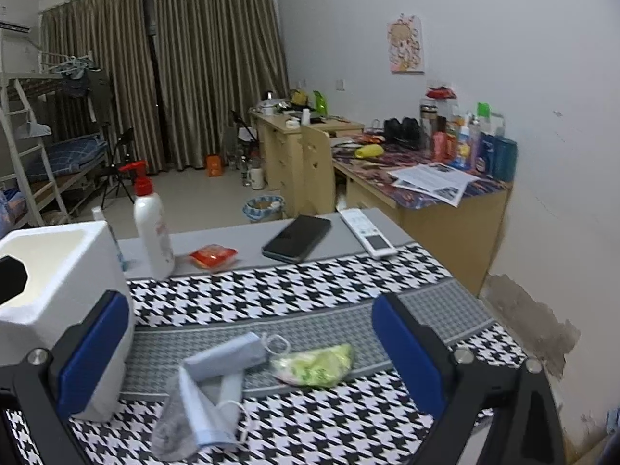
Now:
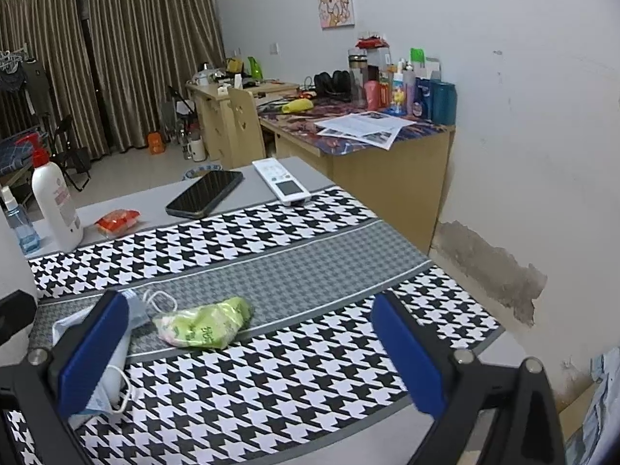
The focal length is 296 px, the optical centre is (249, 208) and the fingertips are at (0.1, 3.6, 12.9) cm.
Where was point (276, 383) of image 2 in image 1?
[375, 417]
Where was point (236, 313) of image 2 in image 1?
[347, 358]
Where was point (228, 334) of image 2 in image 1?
[340, 376]
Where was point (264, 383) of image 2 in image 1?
[366, 417]
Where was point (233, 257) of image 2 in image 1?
[332, 305]
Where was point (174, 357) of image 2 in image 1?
[287, 393]
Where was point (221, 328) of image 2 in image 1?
[335, 370]
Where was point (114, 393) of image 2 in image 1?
[234, 426]
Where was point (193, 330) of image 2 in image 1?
[308, 371]
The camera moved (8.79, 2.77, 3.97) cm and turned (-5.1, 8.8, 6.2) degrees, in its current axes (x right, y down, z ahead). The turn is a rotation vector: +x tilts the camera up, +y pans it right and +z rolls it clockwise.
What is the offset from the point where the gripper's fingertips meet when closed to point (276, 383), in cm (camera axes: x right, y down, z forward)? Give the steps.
Same point in image 1: (375, 417)
Lens distortion: too large to triangulate
Depth by eye ≈ 21.4 cm
Right of the camera ≈ 2.3 cm
Down from the camera ≈ 14.5 cm
From the fingertips = (right, down, depth) − fingertips = (2.3, 14.5, 21.4) − (0.1, 3.6, 12.9) = (2.2, 10.9, 8.5) cm
Would closing now pinch that exact spot? no
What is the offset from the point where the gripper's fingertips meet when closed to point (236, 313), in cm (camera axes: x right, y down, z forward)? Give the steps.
Same point in image 1: (347, 358)
Lens distortion: too large to triangulate
Depth by eye ≈ 26.2 cm
Right of the camera ≈ -1.1 cm
Down from the camera ≈ 9.7 cm
From the fingertips = (right, down, depth) − fingertips = (-1.1, 9.7, 26.2) − (0.1, 3.6, 12.9) = (-1.2, 6.1, 13.3) cm
Would closing now pinch that exact spot? no
